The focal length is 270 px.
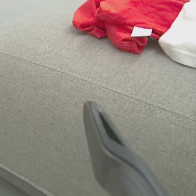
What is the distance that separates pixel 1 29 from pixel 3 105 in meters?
0.149

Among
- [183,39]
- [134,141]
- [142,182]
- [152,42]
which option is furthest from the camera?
[152,42]

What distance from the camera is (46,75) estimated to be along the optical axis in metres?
0.382

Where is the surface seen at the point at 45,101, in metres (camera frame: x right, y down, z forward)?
(-0.074, 0.006, 0.378)

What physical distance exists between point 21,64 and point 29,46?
0.035 metres

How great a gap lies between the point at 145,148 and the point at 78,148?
87 mm

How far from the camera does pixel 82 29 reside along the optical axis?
434 mm

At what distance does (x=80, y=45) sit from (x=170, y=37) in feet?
0.405

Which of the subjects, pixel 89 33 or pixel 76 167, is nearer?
pixel 76 167

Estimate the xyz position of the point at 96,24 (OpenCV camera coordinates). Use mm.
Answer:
(-3, -115, 425)

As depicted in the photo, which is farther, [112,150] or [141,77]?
[141,77]

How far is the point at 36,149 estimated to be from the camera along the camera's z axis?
0.407m

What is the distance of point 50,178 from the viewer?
0.426 metres

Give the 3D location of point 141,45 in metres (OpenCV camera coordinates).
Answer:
(0.059, -0.075, 0.406)

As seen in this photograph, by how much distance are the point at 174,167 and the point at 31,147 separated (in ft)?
0.657

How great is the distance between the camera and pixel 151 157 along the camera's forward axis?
1.144ft

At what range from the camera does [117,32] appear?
0.404m

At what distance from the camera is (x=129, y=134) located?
0.351 m

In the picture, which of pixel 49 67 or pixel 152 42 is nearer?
pixel 49 67

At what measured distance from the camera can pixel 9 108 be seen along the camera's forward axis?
1.310 ft

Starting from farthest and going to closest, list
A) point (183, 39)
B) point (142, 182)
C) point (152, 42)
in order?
point (152, 42) > point (183, 39) > point (142, 182)

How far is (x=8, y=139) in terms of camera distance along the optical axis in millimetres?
427

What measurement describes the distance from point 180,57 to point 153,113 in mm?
93
